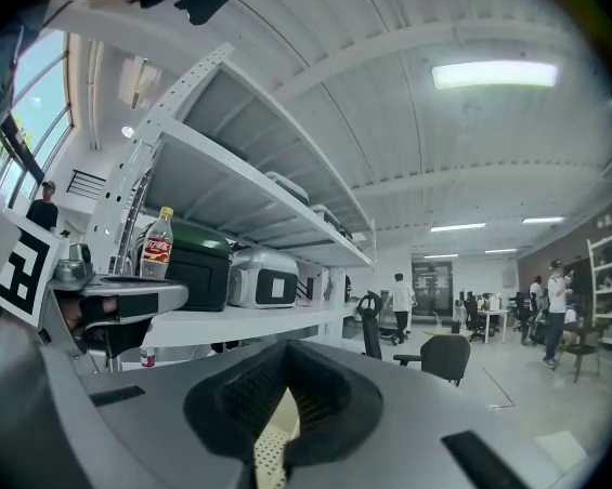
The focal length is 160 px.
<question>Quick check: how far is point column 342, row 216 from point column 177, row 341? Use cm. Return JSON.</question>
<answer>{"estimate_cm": 154.6}</answer>
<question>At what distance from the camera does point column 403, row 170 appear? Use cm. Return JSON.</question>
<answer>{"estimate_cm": 218.0}</answer>
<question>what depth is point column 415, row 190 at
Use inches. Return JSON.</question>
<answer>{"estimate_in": 100.3}</answer>
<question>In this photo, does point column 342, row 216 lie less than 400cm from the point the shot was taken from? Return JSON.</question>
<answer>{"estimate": true}</answer>
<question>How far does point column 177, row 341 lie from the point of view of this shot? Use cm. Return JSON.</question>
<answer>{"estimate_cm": 21.9}</answer>
